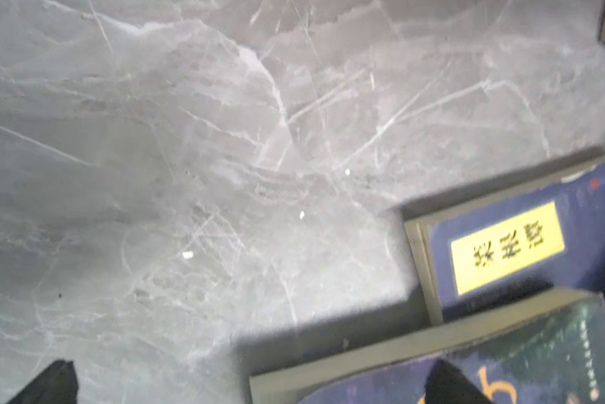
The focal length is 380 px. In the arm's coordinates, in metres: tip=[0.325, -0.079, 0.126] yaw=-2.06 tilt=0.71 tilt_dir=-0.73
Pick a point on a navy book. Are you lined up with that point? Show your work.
Navy book: pixel (545, 232)
Going straight down, the gripper lands at: (208, 317)
Gap right in the picture ≈ 0.220 m
Gap up in the picture ≈ 0.042 m
Picture right, in the arm's axes = (cos(yaw), sin(yaw)) = (cos(-2.06), sin(-2.06)) = (-0.470, -0.883)
Picture up, in the arm's axes = (-sin(yaw), cos(yaw)) = (0.883, -0.470)
Move = gap right * picture right + gap up * picture up = 0.220 * (-0.470, -0.883) + 0.042 * (0.883, -0.470) = (-0.066, -0.214) m
New position = tip + move = (0.325, -0.079) + (-0.066, -0.214) = (0.259, -0.293) m
Distance to move = sqrt((-0.066)^2 + (-0.214)^2) = 0.224 m
Lined up (within 0.02 m)? 0.224 >= 0.02, so no
